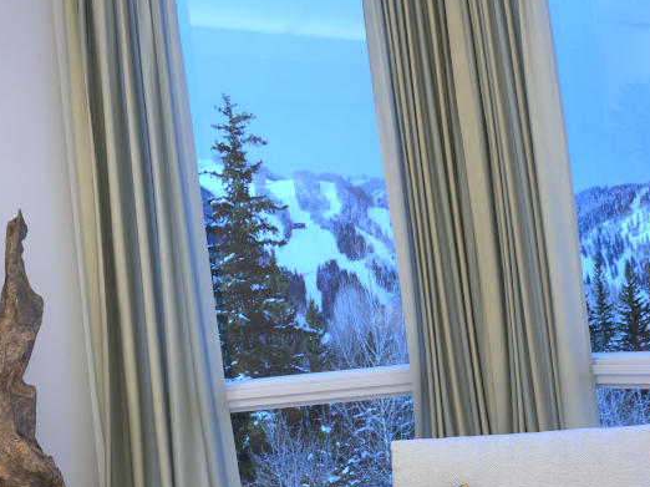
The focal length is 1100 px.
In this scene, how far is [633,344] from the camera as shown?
2.99 meters

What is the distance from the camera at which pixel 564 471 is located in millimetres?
2452

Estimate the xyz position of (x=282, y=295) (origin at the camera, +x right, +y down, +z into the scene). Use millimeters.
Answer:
(-133, 161, 3389)

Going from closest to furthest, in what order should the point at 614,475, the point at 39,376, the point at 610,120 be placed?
the point at 614,475 → the point at 610,120 → the point at 39,376

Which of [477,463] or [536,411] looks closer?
[477,463]

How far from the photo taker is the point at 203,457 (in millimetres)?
3276

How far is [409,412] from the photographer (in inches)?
130

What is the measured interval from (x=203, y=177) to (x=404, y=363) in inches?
33.1

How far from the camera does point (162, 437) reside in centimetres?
322

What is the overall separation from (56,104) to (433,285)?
1.28 metres

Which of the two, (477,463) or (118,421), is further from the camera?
(118,421)

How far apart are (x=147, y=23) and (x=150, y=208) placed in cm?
56

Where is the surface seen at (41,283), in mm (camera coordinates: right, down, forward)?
(-851, 120, 3276)

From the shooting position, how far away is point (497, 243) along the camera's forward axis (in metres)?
3.17

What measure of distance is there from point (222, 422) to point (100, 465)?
41 centimetres

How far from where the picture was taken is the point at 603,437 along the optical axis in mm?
2477

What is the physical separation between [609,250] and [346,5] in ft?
3.59

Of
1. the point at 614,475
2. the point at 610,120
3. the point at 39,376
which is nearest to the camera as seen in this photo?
the point at 614,475

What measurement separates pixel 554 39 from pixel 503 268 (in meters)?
0.66

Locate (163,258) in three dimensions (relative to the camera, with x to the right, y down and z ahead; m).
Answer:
(-0.48, 0.04, 3.25)

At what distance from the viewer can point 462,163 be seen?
3252mm

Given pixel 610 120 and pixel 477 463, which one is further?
pixel 610 120

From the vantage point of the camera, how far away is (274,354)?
3.39m
